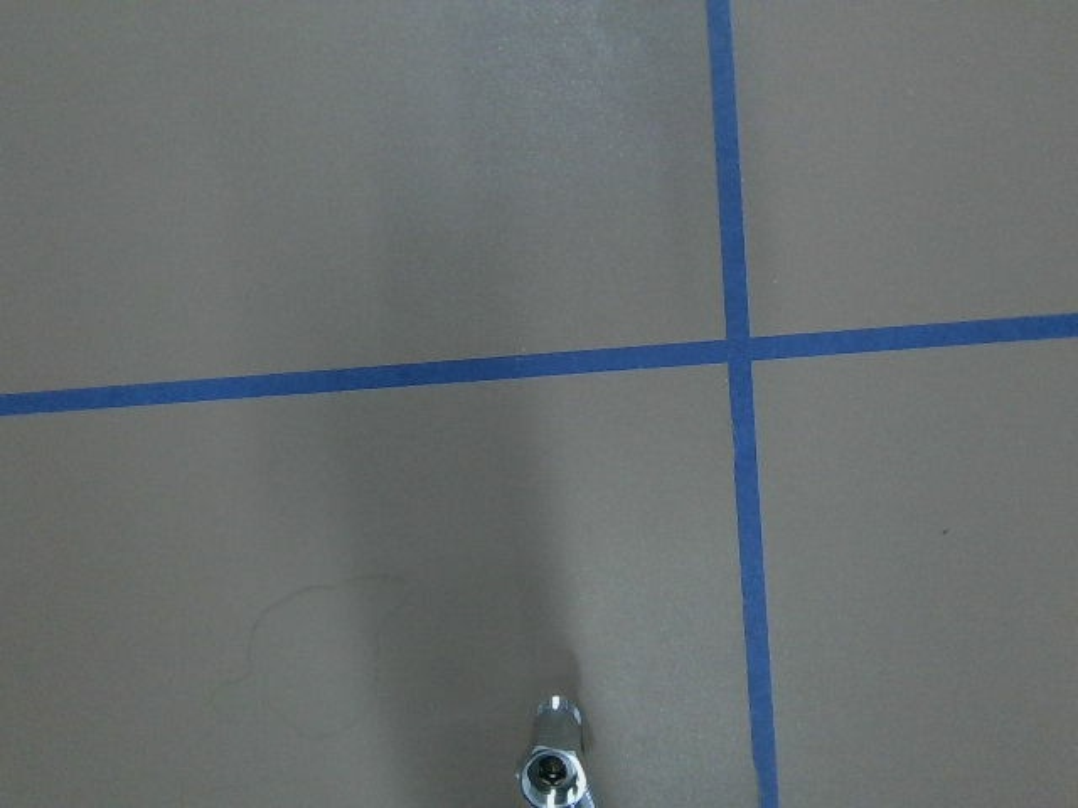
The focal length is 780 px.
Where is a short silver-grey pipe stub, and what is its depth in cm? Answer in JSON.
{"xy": [551, 775], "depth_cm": 30.2}
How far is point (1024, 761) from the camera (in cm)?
33.4
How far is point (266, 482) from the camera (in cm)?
35.1
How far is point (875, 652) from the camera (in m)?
0.336
